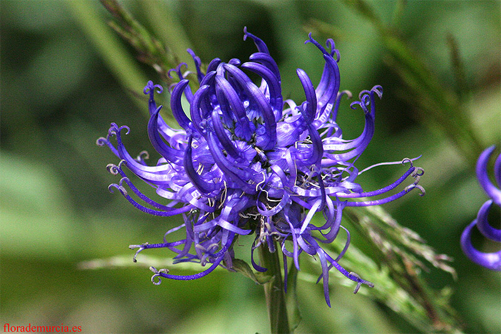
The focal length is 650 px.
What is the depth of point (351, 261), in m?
0.074
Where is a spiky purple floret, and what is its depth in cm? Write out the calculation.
Position in the image: (253, 164)
Opposite edges: (110, 169), (421, 169)
Apparent size = 421 - 110 = 311 px
Physical size: about 2.9 cm
Distance = focal length * physical size / apparent size = 650 * 2.9 / 311 = 6.1 cm
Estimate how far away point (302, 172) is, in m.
0.061
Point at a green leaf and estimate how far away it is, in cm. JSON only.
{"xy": [250, 272], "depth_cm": 5.9}
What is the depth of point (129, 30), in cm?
7.5
